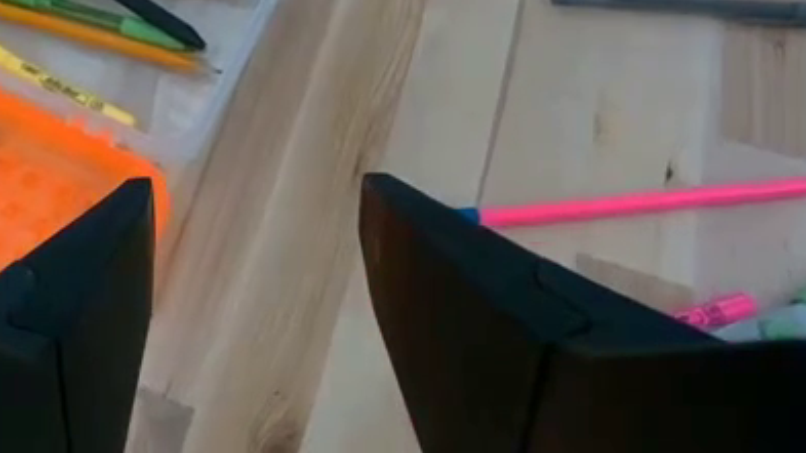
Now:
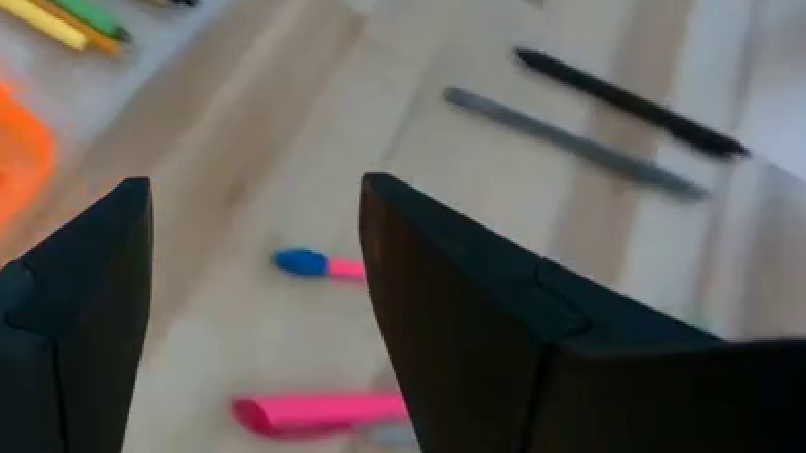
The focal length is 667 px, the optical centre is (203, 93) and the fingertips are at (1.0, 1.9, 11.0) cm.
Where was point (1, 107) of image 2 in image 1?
[100, 153]
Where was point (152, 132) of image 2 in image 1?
[258, 129]
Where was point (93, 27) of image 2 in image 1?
[162, 47]
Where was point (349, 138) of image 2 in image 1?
[460, 77]
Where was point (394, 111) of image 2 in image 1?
[502, 35]
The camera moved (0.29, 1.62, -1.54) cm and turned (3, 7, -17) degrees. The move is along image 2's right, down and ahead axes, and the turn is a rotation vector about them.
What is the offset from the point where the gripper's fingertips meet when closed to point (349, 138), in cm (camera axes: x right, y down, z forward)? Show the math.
Match in image 1: (460, 77)
Lens distortion: small
With the camera's turn undone = (460, 77) rotated by (-3, -7, 17) degrees = (361, 173)
Disparity in y = 173 - 138 = 35 px
Pixels from centre = 173 - 93 = 80 px
Depth = (focal length * move down - pixels from centre * move ahead) / disparity = (667 * 1.62 - 80 * (-1.54)) / 35 = (1080.54 - (-123.2)) / 35 = 1203.74 / 35 = 34.4 cm
Right of the camera = (x - centre x) * depth / focal length = (349 - 203) * 34.4 / 667 = 7.5 cm
Down from the camera = (y - centre y) * depth / focal length = (138 - 93) * 34.4 / 667 = 2.3 cm
From the fingertips = (right, down, depth) - fingertips = (7.5, 2.3, 34.4) - (1.0, 1.9, 11.0) = (6.5, 0.4, 23.4) cm
Between the fingers? no
